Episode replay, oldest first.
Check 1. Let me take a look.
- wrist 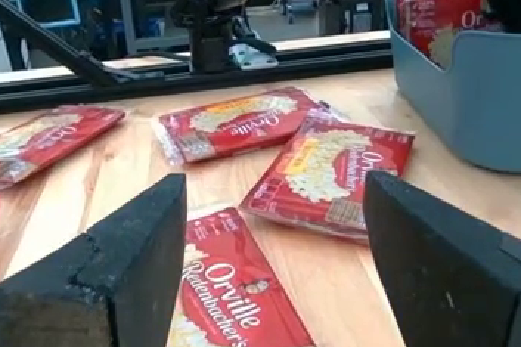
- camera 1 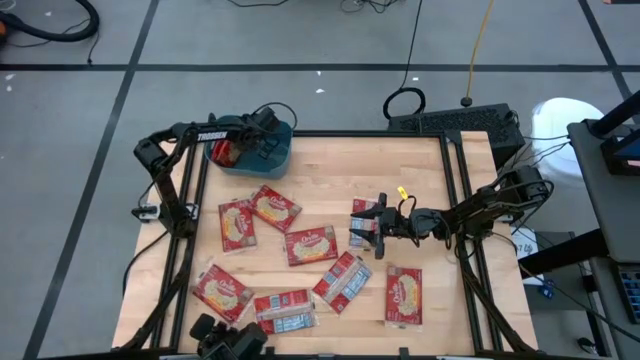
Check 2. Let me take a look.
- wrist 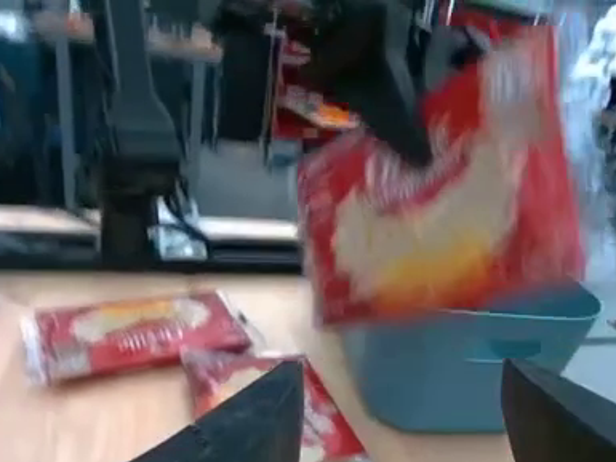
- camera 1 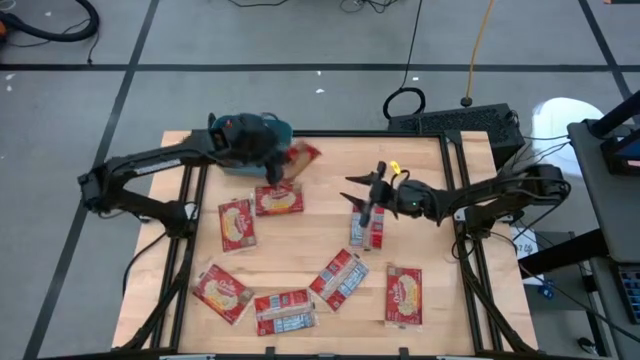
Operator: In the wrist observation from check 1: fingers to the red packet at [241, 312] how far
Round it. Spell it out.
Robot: seventeen centimetres
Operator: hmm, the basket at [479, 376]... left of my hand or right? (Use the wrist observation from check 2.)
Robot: right
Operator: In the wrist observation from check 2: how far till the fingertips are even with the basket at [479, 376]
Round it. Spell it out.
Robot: twenty-three centimetres
